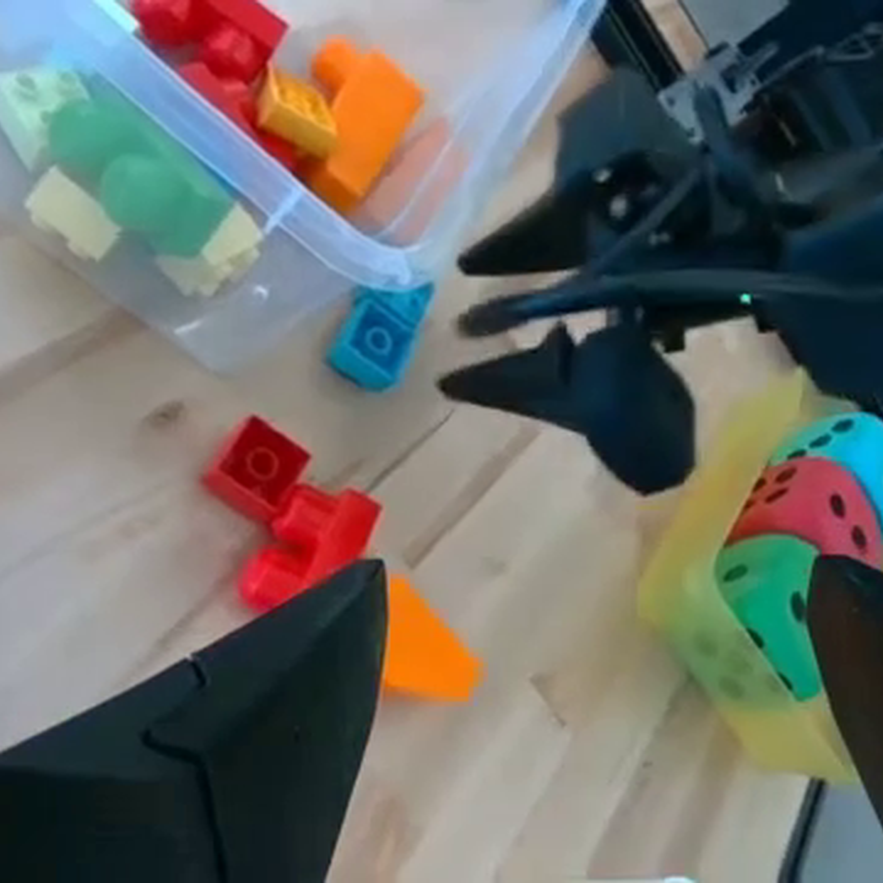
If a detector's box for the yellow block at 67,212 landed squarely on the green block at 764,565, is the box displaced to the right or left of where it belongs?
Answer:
Right
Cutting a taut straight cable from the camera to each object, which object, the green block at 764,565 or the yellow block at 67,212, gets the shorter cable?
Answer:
The yellow block
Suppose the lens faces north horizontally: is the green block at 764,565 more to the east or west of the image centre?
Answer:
East
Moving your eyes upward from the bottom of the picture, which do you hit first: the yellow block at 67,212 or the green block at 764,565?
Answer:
The green block
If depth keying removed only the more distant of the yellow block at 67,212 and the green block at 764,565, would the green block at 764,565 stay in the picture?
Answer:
No
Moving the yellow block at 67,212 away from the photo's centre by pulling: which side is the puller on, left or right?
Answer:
Left
